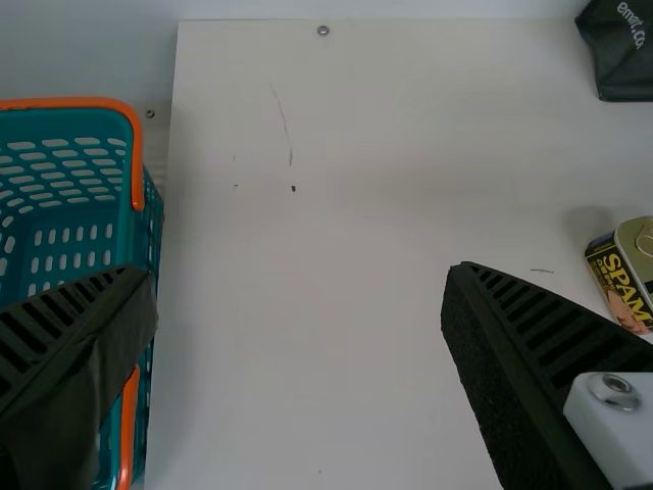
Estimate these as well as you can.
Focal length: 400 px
Which is the more distant of the surface at (587, 162) and the surface at (519, 290)?
=> surface at (587, 162)
From where this photo was taken, how far away is the surface at (612, 283) in inches? Just the number.
=> 14
Camera-to-tin range in inches? Just the number.
=> 14
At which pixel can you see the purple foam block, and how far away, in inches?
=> no purple foam block in this image
